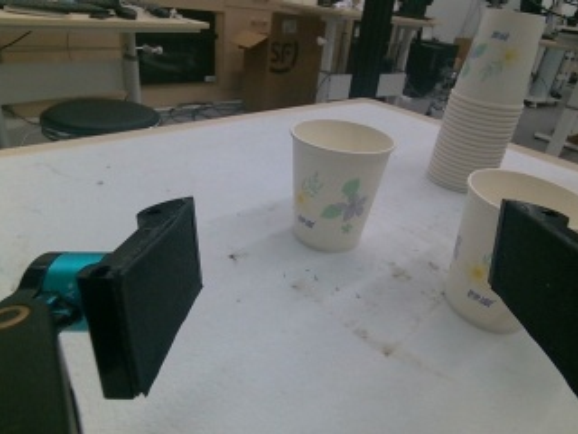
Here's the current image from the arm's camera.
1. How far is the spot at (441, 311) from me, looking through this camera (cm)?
24.2 centimeters.
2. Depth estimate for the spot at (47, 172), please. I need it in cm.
35.4 centimeters.
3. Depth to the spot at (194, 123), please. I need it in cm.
50.7 centimeters.
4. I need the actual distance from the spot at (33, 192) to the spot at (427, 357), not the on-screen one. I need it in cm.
31.4 centimeters.
